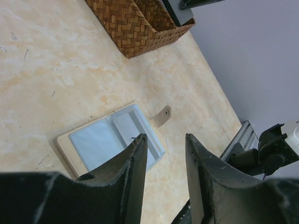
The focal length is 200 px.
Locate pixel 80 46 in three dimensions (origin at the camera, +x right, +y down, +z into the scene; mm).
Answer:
(-106, -101, 320)

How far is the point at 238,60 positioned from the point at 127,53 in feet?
1.653

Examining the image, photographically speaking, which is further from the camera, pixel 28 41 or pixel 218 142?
pixel 218 142

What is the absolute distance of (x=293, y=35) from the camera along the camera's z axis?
0.602 m

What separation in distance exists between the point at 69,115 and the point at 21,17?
143 millimetres

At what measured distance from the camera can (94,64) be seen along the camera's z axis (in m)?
0.324

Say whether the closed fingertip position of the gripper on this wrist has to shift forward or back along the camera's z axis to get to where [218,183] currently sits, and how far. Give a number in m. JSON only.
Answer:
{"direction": "back", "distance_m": 0.089}

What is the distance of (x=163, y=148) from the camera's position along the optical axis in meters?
0.353

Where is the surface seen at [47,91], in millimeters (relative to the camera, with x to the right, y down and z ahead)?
(-122, -26, 252)

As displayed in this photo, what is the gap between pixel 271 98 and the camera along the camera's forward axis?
2.254 ft

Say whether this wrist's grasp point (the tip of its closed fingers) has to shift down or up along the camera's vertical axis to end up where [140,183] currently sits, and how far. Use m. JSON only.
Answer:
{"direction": "down", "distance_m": 0.018}

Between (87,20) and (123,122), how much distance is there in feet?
0.647

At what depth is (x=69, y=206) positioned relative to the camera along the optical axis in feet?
0.129

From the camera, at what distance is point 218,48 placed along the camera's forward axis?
743 millimetres

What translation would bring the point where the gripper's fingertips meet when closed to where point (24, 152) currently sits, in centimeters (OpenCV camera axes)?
(-13.5, 2.1, 5.8)

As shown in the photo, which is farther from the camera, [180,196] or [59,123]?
[180,196]

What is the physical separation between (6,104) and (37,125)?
0.035 m

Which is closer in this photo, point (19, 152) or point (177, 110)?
point (19, 152)

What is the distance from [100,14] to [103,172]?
14.20 inches

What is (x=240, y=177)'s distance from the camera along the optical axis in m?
0.068

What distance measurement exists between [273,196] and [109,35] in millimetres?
394

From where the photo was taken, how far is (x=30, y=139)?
216 mm

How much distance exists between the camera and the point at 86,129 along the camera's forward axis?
0.258 metres

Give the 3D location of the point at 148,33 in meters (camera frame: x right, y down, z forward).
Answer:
(-0.001, -0.134, 0.345)

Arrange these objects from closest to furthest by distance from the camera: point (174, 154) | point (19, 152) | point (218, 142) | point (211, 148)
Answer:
point (19, 152) → point (174, 154) → point (211, 148) → point (218, 142)

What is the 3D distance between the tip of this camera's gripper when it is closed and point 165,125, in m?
0.235

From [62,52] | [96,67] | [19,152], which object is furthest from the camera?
[96,67]
